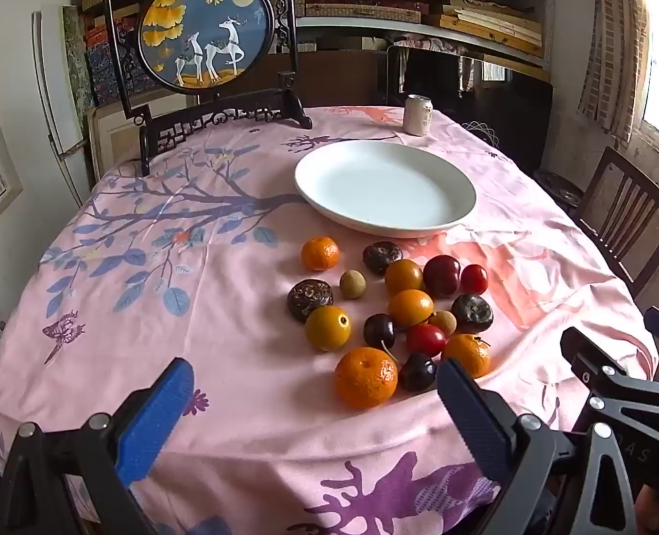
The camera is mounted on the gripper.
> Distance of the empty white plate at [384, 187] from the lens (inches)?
16.5
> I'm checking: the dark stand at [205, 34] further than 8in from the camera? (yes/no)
Yes
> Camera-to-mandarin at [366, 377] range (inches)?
7.4
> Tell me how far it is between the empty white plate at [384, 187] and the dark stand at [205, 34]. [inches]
19.5
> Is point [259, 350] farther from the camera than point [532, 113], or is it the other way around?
point [532, 113]
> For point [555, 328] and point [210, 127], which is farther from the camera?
point [210, 127]
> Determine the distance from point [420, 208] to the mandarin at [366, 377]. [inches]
10.5
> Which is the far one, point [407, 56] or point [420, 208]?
point [407, 56]
